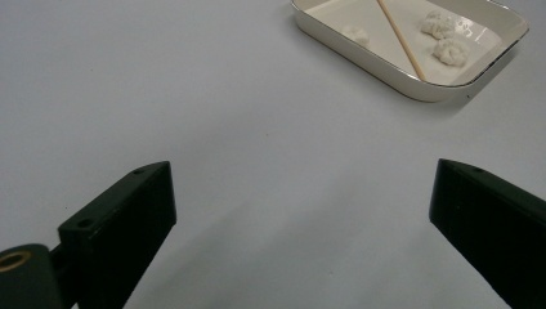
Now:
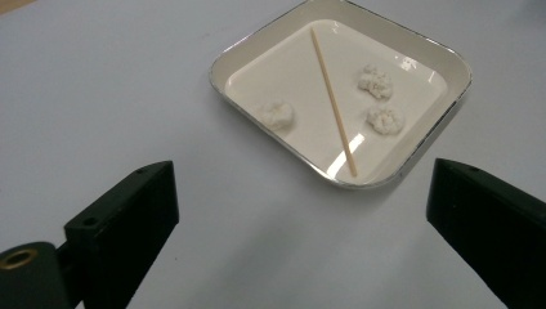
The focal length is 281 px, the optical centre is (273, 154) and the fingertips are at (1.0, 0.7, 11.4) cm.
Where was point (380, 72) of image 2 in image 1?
[443, 18]
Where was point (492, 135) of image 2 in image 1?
out of view
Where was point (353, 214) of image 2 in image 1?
[428, 118]
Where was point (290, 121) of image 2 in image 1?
[367, 40]
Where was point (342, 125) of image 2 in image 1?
[410, 53]
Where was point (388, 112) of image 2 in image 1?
[455, 45]
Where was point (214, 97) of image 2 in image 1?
[291, 26]
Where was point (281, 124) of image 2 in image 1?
[360, 41]
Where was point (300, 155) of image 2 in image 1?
[382, 59]
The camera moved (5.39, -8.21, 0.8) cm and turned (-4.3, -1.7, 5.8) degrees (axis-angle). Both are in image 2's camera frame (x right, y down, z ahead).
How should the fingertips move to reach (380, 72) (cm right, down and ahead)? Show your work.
In image 1: (443, 18)
Lens distortion: small
Corrected for the turn = (443, 18) rotated by (4.3, 1.7, -5.8) degrees = (446, -30)
Parallax in y = -30 - 72 = -102 px
Pixels from centre = -30 - 154 = -184 px
Depth = (focal length * move down - pixels from centre * move ahead) / parallax = (281 * (-8.21) - (-184) * 0.8) / (-102) = (-2307.01 - (-147.2)) / (-102) = -2159.81 / (-102) = 21.2 cm
Right of the camera = (x - centre x) * depth / focal length = (380 - 273) * 21.2 / 281 = 8.1 cm
Down from the camera = (y - centre y) * depth / focal length = (72 - 154) * 21.2 / 281 = -6.2 cm
From the fingertips = (right, down, depth) - fingertips = (8.1, -6.2, 21.2) - (1.0, 0.7, 11.4) = (7.1, -6.9, 9.8) cm
Would closing now pinch that exact spot? no
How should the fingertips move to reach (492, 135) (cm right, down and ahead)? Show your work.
In image 1: out of view, so can't triangulate
Estimated depth: about 19.1 cm
Right of the camera: about 15.1 cm
Down from the camera: about -1.3 cm
From the fingertips = (right, down, depth) - fingertips = (15.1, -1.3, 19.1) - (1.0, 0.7, 11.4) = (14.1, -2.0, 7.7) cm
Would closing now pinch that exact spot? no
